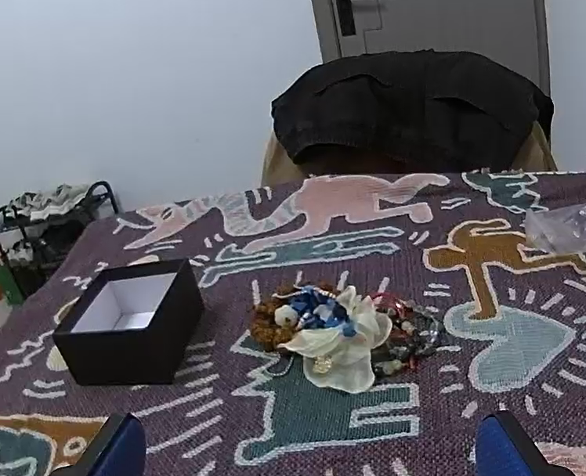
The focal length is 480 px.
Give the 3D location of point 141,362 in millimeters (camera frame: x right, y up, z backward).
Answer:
(-128, -102, -382)

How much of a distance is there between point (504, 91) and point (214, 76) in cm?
134.2

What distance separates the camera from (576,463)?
0.237m

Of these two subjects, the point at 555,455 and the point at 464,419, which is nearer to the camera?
the point at 555,455

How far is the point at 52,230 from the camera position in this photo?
2.008 metres

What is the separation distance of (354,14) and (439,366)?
1.634 m

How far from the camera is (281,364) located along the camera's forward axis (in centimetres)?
39.0

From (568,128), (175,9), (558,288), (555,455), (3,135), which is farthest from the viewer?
(3,135)

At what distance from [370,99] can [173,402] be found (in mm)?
642

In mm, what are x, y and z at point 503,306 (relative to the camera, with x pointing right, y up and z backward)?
(187, -58, -399)

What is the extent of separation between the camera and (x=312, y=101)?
0.860 m

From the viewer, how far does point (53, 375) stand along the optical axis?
432 millimetres

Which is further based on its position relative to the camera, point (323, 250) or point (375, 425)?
point (323, 250)

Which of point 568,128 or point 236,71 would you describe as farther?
point 236,71

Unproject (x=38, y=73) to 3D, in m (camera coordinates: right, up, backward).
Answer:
(-1.143, 0.767, -1.885)

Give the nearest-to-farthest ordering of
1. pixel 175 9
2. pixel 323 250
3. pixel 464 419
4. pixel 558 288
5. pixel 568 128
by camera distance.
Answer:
pixel 464 419 → pixel 558 288 → pixel 323 250 → pixel 568 128 → pixel 175 9

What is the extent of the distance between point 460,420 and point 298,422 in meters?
0.114

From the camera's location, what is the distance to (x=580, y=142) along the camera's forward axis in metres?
1.475

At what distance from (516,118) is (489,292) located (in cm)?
45.1

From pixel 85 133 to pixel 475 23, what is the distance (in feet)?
5.546

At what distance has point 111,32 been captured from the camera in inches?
70.37

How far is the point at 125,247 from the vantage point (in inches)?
26.72

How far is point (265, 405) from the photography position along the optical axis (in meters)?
0.350
